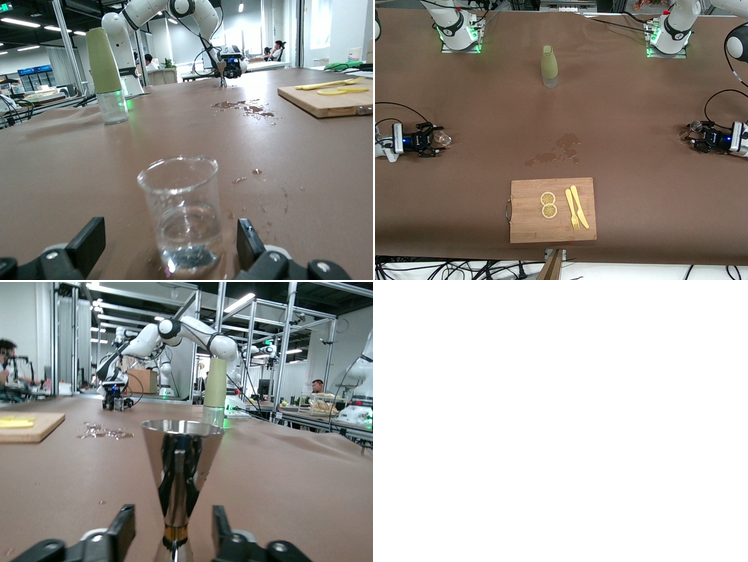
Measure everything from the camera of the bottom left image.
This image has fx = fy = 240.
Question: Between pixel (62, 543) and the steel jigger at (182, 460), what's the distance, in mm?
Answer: 68

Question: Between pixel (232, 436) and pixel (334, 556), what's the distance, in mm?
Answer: 525

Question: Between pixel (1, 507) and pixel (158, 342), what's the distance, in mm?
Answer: 1134

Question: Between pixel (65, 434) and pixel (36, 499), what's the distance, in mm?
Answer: 351

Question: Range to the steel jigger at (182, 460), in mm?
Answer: 126

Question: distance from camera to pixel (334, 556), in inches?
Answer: 7.9

